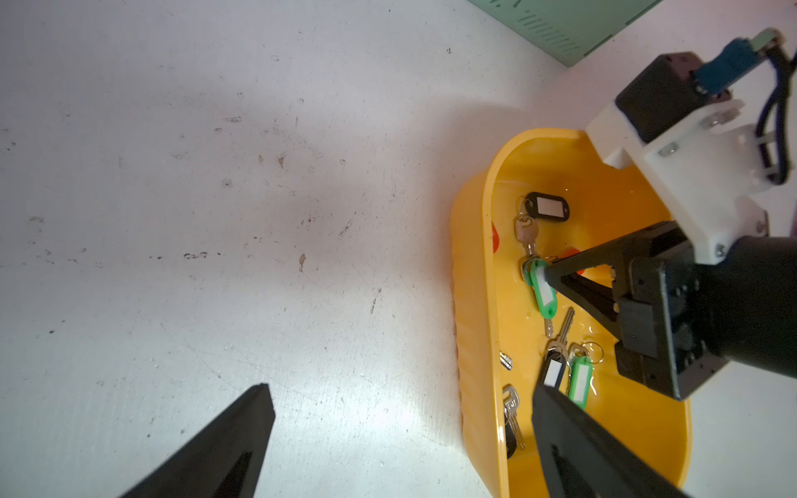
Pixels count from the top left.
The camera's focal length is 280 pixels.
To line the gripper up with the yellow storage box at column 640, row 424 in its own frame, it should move 0.192 metres to the right and 0.131 metres down.
